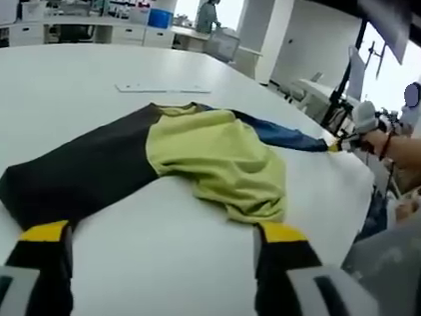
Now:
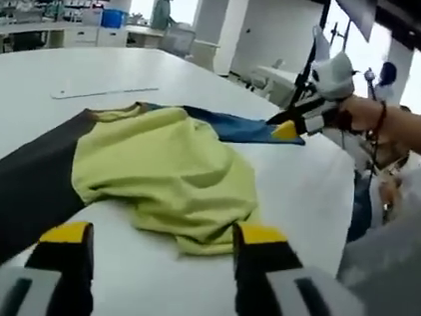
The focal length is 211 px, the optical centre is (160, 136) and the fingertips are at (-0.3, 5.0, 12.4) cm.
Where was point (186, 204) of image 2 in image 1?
[236, 182]
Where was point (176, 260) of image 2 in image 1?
[224, 223]
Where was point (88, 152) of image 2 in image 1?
[158, 137]
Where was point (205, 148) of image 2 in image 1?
[250, 145]
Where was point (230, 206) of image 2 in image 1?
[267, 189]
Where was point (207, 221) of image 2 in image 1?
[250, 196]
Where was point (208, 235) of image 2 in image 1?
[249, 208]
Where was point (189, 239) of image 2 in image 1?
[236, 209]
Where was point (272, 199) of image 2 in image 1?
[298, 193]
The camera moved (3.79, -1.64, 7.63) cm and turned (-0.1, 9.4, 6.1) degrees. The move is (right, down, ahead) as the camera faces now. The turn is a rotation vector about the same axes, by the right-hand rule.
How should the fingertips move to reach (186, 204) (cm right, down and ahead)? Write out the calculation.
In image 1: (236, 182)
Lens distortion: small
With the camera's turn undone = (236, 182) rotated by (0.1, -9.4, -6.1) degrees = (203, 173)
Parallax in y = 173 - 204 = -31 px
Pixels from centre = 173 - 136 = 37 px
Depth = (focal length * move down - pixels from centre * move ahead) / parallax = (211 * (-1.64) - 37 * 7.63) / (-31) = (-346.04 - 282.31) / (-31) = -628.35 / (-31) = 20.3 cm
Right of the camera: about 2.6 cm
Down from the camera: about 6.8 cm
From the fingertips = (right, down, depth) - fingertips = (2.6, 6.8, 20.3) - (-0.3, 5.0, 12.4) = (2.9, 1.8, 7.9) cm
Between the fingers? no
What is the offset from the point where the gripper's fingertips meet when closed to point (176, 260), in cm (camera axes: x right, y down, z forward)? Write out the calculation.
In image 1: (224, 223)
Lens distortion: too large to triangulate
Estimated depth: about 18.0 cm
Right of the camera: about 1.5 cm
Down from the camera: about 12.1 cm
From the fingertips = (right, down, depth) - fingertips = (1.5, 12.1, 18.0) - (-0.3, 5.0, 12.4) = (1.8, 7.1, 5.6) cm
Between the fingers? no
